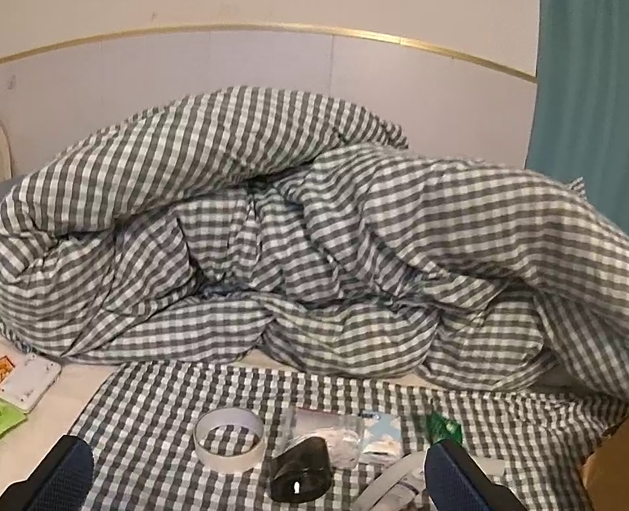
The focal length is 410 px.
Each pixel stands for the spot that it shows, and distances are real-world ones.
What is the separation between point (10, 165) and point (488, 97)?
1.82 m

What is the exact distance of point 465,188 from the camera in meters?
0.48

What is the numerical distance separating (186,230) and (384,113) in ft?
3.19

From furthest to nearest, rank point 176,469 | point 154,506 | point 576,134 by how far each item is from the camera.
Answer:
1. point 576,134
2. point 176,469
3. point 154,506

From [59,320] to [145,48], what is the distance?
1.11 meters

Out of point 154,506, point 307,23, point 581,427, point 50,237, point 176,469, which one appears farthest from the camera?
point 307,23

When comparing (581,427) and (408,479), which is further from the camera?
(581,427)

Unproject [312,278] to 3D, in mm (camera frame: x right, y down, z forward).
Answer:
(-3, 32, 560)

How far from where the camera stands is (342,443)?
16.22 inches

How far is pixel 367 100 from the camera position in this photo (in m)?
1.27

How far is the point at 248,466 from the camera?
0.40m

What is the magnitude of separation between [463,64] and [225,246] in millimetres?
1120

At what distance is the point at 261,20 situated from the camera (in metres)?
1.17

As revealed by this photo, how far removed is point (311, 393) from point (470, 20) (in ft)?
4.28

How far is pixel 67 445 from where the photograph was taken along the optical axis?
83mm

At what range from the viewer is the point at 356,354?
0.56 m

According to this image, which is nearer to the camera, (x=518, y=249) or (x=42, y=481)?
(x=42, y=481)

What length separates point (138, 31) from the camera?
1.15 meters

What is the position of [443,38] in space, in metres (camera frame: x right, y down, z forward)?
(0.450, -0.741, 1.181)

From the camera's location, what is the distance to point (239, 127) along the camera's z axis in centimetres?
50.0

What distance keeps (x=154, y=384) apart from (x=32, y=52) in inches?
56.73

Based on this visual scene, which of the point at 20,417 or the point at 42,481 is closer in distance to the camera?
the point at 42,481

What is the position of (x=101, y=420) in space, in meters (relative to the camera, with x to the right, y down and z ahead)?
(-0.259, 0.196, 0.416)
